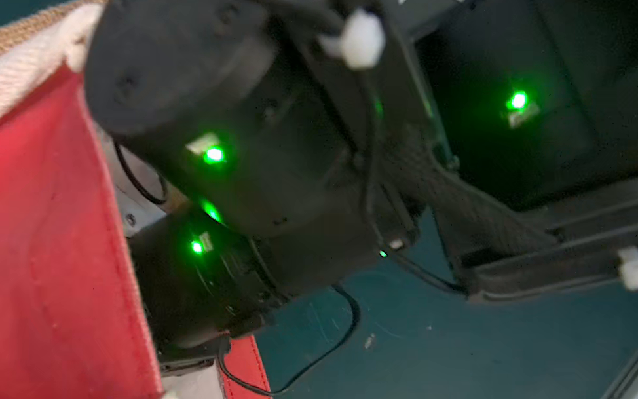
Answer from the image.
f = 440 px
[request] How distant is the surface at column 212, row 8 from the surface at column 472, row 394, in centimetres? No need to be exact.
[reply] 30 centimetres
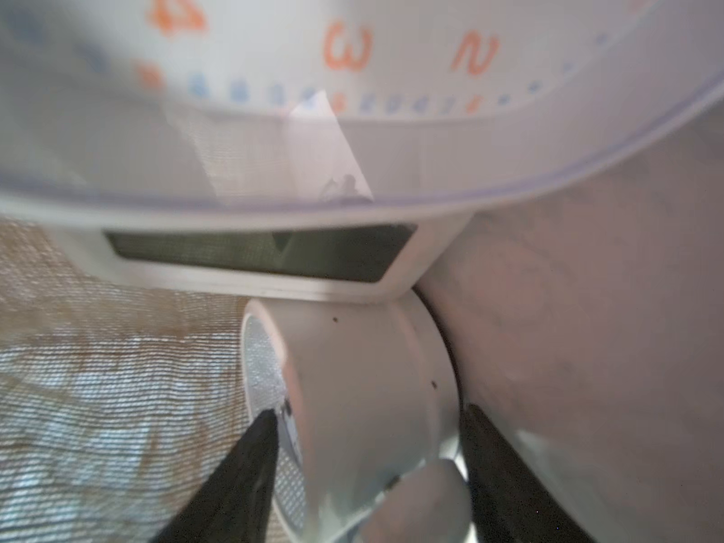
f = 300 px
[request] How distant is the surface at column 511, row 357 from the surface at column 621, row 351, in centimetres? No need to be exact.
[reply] 3 centimetres
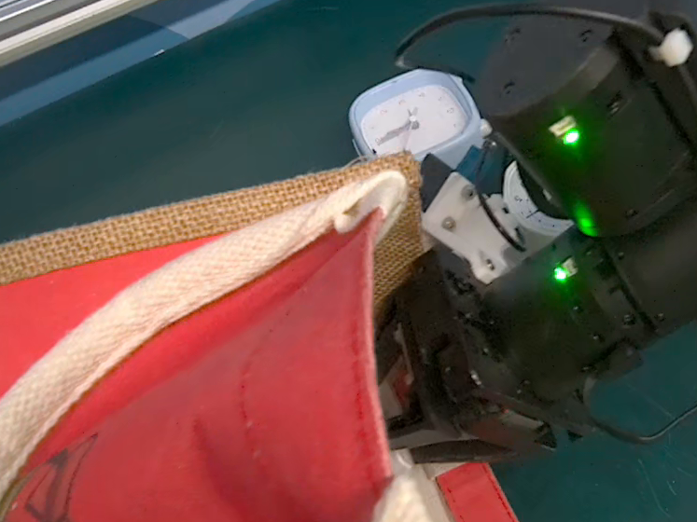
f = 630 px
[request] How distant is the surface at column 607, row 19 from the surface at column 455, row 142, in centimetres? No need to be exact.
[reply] 29 centimetres
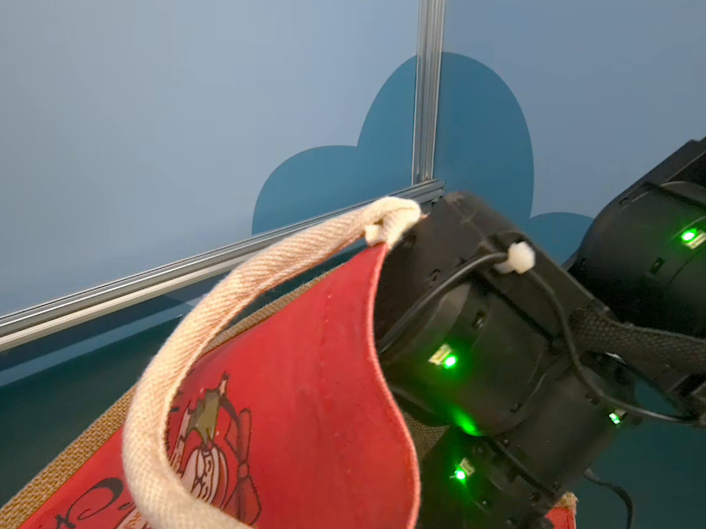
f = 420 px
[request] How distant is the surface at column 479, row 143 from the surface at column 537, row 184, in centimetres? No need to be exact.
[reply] 13 centimetres
